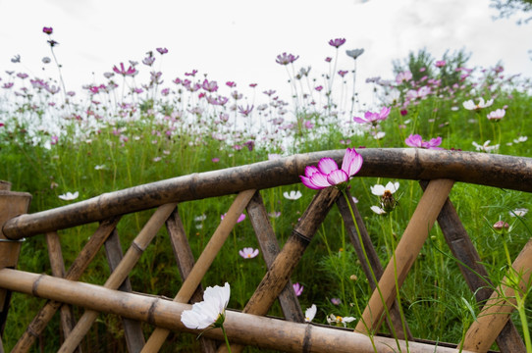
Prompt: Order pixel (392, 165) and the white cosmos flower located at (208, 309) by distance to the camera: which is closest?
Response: the white cosmos flower located at (208, 309)

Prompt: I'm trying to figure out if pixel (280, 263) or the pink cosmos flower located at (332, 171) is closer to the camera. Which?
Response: the pink cosmos flower located at (332, 171)

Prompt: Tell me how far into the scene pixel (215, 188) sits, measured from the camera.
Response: ~0.741 meters

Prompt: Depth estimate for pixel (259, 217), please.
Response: ~0.718 meters

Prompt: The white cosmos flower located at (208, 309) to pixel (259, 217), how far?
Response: ~0.220 meters

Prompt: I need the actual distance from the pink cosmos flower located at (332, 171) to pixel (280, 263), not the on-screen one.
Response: ~0.207 meters

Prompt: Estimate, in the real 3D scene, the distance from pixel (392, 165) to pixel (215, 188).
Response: ~0.278 meters

